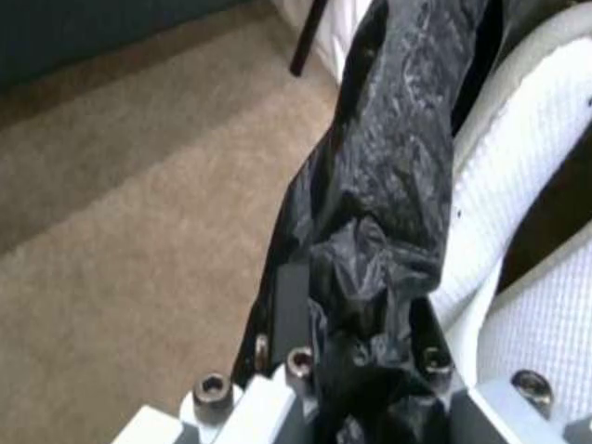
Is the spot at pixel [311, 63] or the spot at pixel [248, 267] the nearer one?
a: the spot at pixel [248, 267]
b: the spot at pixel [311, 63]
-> a
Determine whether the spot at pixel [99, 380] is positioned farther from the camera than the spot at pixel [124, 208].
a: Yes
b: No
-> b
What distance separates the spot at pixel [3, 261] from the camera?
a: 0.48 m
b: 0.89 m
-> a
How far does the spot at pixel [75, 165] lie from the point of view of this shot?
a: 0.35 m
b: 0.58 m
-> b
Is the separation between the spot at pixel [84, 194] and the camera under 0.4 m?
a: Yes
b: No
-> b
